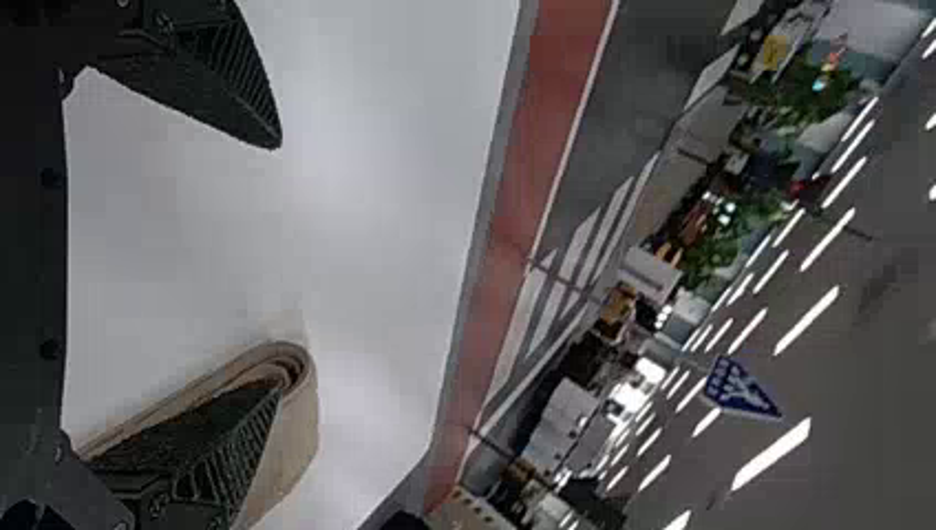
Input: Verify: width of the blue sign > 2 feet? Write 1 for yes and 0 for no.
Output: 0
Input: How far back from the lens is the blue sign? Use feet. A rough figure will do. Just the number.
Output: 9
